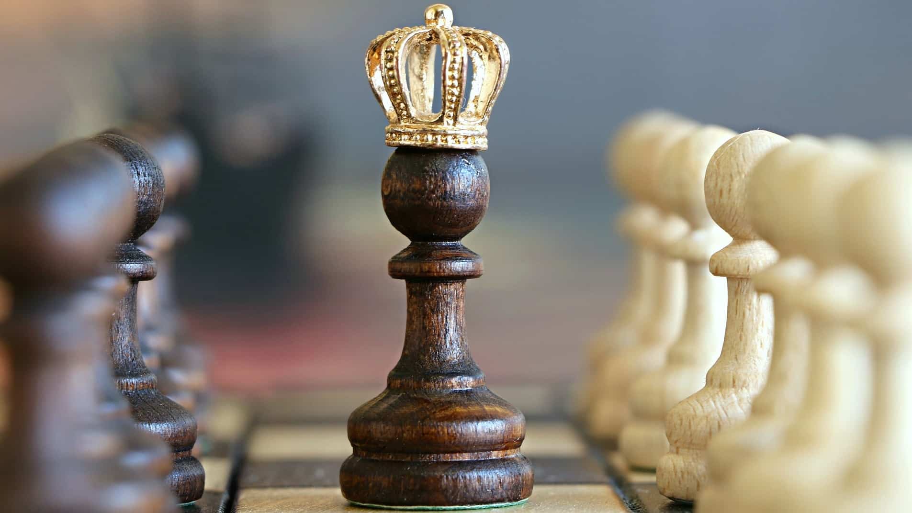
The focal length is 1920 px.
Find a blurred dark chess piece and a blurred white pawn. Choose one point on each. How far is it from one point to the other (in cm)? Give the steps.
Blurred dark chess piece: at (128, 331), depth ≈ 24.1 cm
Blurred white pawn: at (699, 301), depth ≈ 27.8 cm
Gap across the image ≈ 7.7 cm
Depth gap = 27.8 − 24.1 = 3.7 cm
Distance = √(gap across the image² + depth gap²) = √(7.7² + 3.7²) = 8.5 cm
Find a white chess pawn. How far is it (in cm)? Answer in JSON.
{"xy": [738, 327], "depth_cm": 24.5}
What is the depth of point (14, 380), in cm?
17.9
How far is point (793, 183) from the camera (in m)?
0.205
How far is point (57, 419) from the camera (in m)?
0.181
